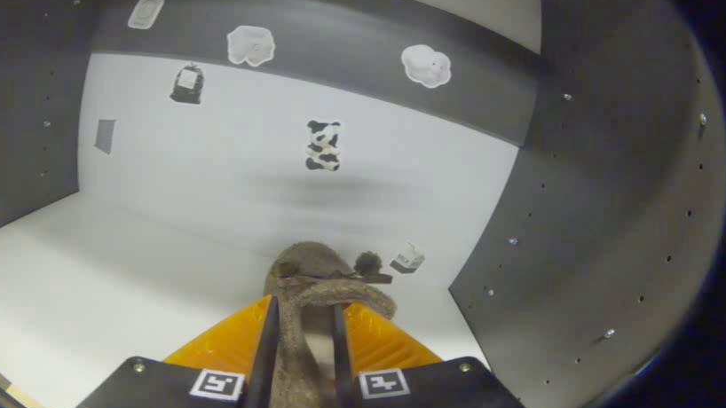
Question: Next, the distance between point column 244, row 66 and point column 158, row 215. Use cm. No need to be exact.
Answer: 20 centimeters

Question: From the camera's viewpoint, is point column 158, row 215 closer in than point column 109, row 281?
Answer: no

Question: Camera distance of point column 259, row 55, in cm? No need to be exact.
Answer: 20 centimeters

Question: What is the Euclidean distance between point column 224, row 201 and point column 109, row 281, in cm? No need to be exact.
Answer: 14 centimeters

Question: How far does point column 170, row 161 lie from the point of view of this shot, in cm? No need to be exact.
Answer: 23 centimeters

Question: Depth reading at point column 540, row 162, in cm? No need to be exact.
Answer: 23 centimeters

